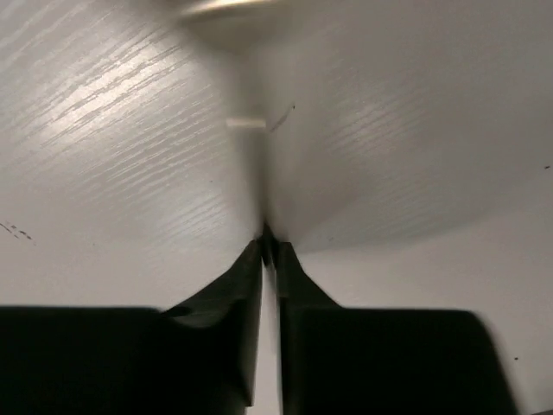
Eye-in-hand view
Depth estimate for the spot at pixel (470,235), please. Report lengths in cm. 15.2 centimeters
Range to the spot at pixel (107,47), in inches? 3.9 inches
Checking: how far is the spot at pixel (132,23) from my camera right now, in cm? 9.6 centimeters
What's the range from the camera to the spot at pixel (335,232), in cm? 14.6 centimeters
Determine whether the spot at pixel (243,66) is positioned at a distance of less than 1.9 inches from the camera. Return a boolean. False
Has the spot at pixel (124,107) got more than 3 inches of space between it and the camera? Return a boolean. True
